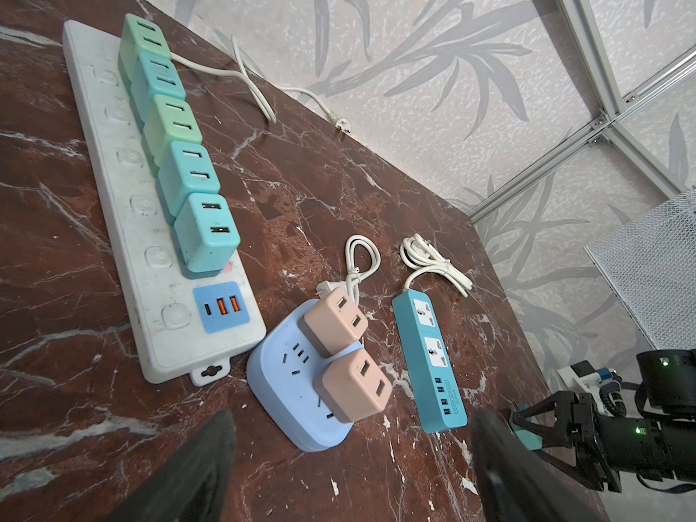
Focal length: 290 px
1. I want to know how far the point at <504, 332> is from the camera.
0.612 meters
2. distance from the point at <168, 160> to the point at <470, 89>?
0.606 meters
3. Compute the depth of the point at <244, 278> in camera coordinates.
0.243 meters
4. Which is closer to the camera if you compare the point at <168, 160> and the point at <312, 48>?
the point at <168, 160>
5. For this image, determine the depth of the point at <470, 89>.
0.599 meters
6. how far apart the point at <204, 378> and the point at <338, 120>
0.503 meters
